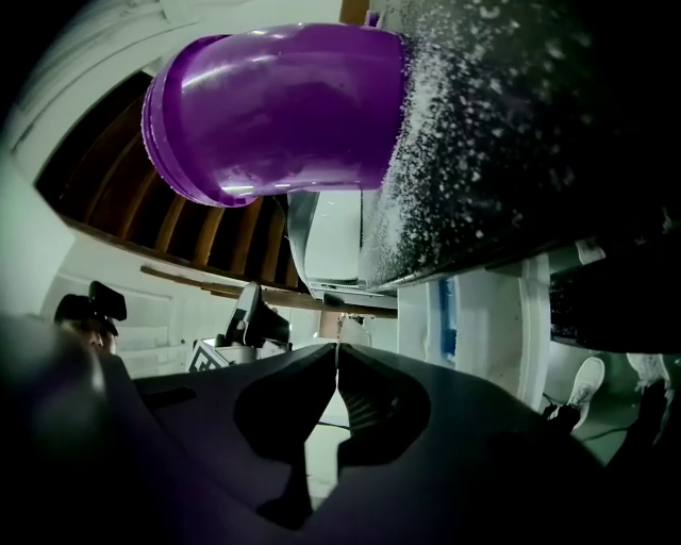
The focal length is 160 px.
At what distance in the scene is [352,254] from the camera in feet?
1.568

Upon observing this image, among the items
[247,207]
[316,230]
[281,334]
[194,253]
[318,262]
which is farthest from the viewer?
[247,207]

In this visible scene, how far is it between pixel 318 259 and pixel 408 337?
37.9 cm

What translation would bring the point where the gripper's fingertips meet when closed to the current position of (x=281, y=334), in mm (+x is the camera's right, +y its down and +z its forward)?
(-97, 68, 156)

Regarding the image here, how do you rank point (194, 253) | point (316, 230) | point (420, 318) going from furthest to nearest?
point (194, 253) > point (316, 230) > point (420, 318)

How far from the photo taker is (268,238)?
1413mm

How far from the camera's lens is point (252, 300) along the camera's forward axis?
242mm

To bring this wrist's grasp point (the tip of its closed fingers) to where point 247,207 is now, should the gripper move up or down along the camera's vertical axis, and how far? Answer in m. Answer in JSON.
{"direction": "up", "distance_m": 0.573}

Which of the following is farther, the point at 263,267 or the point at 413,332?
the point at 263,267

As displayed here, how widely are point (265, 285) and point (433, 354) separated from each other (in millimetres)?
1331

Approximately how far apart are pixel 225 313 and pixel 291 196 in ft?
6.044

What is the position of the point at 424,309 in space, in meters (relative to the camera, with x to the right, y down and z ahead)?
(0.092, 0.048, 0.163)

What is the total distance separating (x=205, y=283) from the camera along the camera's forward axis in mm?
1218

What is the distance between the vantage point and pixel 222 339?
0.199 meters

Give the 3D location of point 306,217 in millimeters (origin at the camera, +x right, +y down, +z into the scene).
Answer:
(-94, -137, 437)

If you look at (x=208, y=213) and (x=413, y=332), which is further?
(x=208, y=213)

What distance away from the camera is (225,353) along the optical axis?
0.179 m

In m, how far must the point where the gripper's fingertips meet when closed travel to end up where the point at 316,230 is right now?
0.368

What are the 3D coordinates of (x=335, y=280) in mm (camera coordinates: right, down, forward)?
(-18, 52, 590)

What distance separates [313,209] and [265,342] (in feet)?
1.144

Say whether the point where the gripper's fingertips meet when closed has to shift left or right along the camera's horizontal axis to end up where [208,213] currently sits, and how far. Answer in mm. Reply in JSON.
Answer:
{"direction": "left", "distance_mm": 989}

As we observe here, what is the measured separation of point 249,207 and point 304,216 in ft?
3.723

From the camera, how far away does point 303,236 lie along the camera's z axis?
1.482 ft

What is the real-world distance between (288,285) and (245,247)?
552 mm

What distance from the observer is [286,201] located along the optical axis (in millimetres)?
580

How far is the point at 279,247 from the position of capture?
1402mm

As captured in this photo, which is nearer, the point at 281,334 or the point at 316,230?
the point at 281,334
